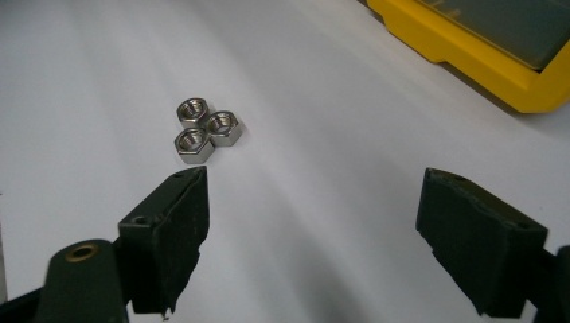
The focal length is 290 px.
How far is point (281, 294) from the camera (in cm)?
14.5
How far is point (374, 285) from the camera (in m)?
0.142
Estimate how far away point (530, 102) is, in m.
0.168
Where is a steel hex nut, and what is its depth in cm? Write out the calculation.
Position in the image: (192, 111)
Edges: (178, 113), (207, 113)
Apparent span = 207 - 178 = 29 px
True span: about 2.0 cm
Distance = focal length * true span / apparent span = 290 * 2.0 / 29 = 20.0 cm
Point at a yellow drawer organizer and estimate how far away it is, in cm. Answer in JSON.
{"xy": [533, 90], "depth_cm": 16.4}
